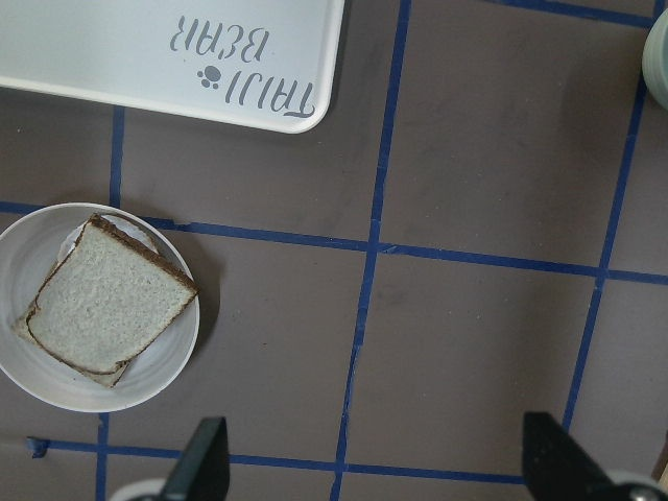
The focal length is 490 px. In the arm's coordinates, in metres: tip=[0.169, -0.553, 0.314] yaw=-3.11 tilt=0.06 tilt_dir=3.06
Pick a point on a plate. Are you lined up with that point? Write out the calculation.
Plate: at (31, 242)
Spot straight below the gripper: (328, 271)
Offset right in the image ≈ -0.271 m
Offset up in the image ≈ 0.038 m
Image right, in the arm's axes = (cos(yaw), sin(yaw)) = (cos(-3.11), sin(-3.11)) = (-1.000, -0.032)
Image up, in the arm's axes = (-sin(yaw), cos(yaw)) = (0.032, -1.000)
Move = offset right × image right + offset up × image up = -0.271 × (-1.000, -0.032) + 0.038 × (0.032, -1.000) = (0.272, -0.029) m
Goal = tip + move = (0.169, -0.553) + (0.272, -0.029) = (0.441, -0.582) m
Length of the move = √(0.272² + (-0.029)²) = 0.274 m
Lined up (within 0.02 m)? 0.274 ≥ 0.02, so no
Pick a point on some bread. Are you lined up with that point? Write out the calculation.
Bread: at (115, 292)
Spot straight below the gripper: (328, 271)
Offset right in the image ≈ -0.188 m
Offset up in the image ≈ -0.006 m
Image right, in the arm's axes = (cos(yaw), sin(yaw)) = (cos(-3.11), sin(-3.11)) = (-1.000, -0.032)
Image up, in the arm's axes = (-sin(yaw), cos(yaw)) = (0.032, -1.000)
Move = offset right × image right + offset up × image up = -0.188 × (-1.000, -0.032) + (-0.006) × (0.032, -1.000) = (0.188, 0.012) m
Goal = tip + move = (0.169, -0.553) + (0.188, 0.012) = (0.357, -0.541) m
Length of the move = √(0.188² + 0.012²) = 0.188 m
Lined up (within 0.02 m)? 0.188 ≥ 0.02, so no
